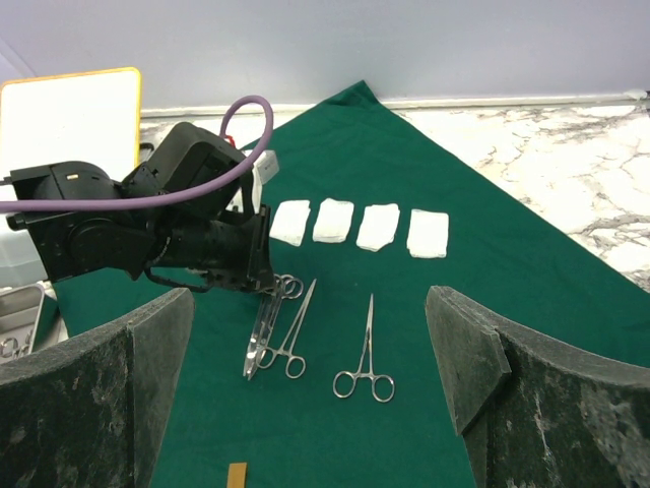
<question>Tool tip moves 20 cm along its heading. Still short of the scissors at 358,375 afterwards? Answer yes or no.</question>
<answer>no</answer>
<question>Which way to the scissors at 358,375 from the tool tip, left or right?</question>
<answer>right</answer>
